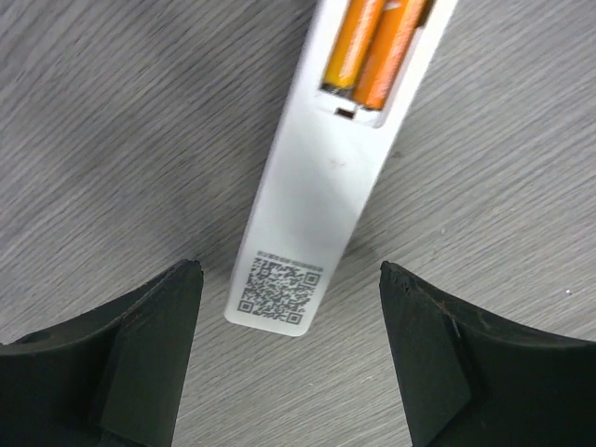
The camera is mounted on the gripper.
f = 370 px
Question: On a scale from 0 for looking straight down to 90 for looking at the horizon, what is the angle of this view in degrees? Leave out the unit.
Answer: 26

